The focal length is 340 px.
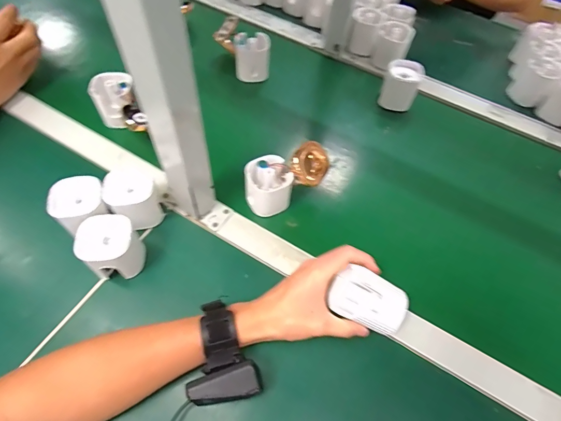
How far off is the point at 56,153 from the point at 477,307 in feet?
2.35

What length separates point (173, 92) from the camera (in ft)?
0.93

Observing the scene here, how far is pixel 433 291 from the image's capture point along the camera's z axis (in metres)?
0.60

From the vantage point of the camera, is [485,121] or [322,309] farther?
[485,121]

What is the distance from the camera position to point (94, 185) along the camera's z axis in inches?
16.05

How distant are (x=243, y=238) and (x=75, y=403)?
23.9 cm

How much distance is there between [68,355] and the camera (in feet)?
1.01

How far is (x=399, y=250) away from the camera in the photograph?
2.062 feet

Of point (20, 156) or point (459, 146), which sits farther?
point (459, 146)

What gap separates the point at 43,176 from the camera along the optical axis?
515mm

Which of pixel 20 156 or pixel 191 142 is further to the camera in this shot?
pixel 20 156

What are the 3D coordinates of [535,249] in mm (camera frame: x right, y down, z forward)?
(396, 61, 530)

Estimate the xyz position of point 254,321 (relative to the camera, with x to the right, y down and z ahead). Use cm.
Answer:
(-2.6, 11.0, 34.0)

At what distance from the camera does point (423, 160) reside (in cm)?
60.0

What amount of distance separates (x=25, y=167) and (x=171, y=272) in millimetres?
288

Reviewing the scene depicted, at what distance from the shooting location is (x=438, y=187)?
598mm

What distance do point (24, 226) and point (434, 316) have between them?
0.65 meters

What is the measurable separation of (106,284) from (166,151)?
0.17 metres

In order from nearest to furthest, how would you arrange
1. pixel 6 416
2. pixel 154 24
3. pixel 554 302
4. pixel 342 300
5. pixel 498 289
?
1. pixel 154 24
2. pixel 6 416
3. pixel 342 300
4. pixel 554 302
5. pixel 498 289

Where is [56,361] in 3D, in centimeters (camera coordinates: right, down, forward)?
(-20.0, 13.4, 30.4)

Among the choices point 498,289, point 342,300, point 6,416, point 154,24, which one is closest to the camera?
point 154,24

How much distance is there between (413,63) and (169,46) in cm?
45.9

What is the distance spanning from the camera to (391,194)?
2.029 feet
